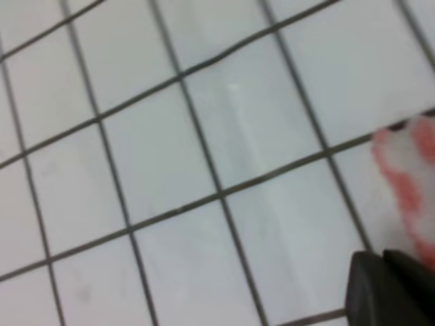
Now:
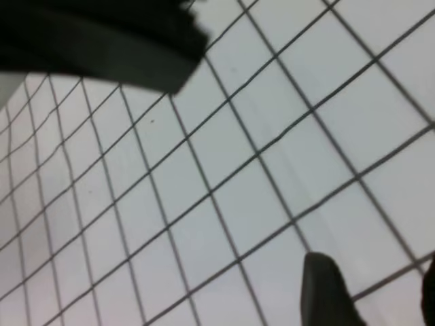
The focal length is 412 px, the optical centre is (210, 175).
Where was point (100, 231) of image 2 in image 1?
out of view
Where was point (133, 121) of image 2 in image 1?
out of view
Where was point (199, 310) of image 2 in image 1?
[14, 84]
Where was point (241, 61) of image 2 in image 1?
out of view
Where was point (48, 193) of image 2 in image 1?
out of view
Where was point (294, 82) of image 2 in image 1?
out of view
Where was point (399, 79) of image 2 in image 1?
out of view
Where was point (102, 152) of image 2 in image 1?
out of view
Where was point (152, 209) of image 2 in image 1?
out of view
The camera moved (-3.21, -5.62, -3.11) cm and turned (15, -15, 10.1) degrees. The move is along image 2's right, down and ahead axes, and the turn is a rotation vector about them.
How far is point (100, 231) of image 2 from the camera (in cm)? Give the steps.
Same point in image 1: out of view, so can't triangulate
Estimated depth ≈ 31.6 cm
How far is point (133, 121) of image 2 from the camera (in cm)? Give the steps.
Same point in image 1: out of view, so can't triangulate
Estimated depth ≈ 31.9 cm
